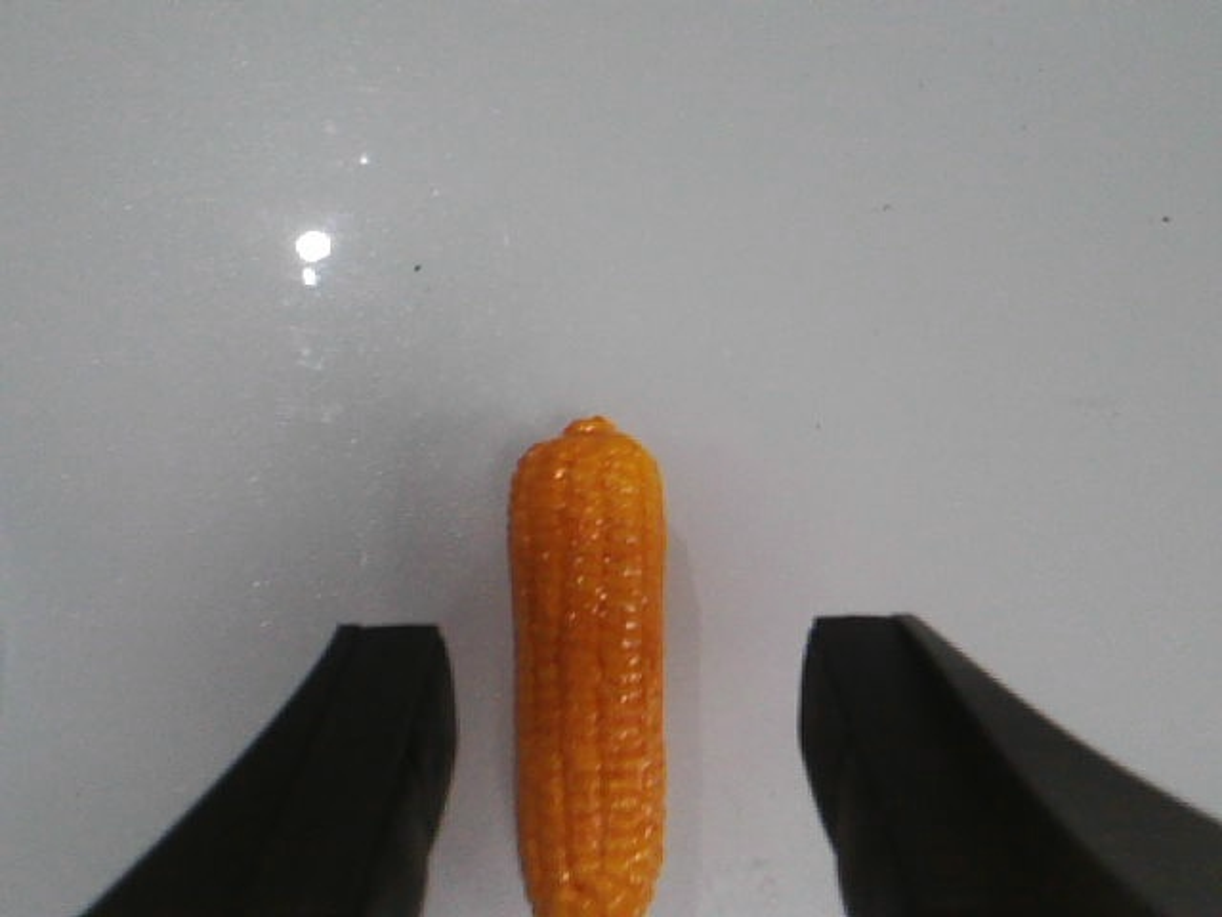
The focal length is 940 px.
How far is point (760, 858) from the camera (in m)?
0.265
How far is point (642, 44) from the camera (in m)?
0.345
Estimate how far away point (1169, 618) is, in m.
0.291
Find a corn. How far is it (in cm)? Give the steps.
Location: (587, 526)
Endpoints: (518, 666), (661, 666)
Apparent size = 661 - 518 = 143 px
Physical size ~ 3.7 cm
Distance = focal length * physical size / apparent size = 940 * 3.7 / 143 = 24.3 cm
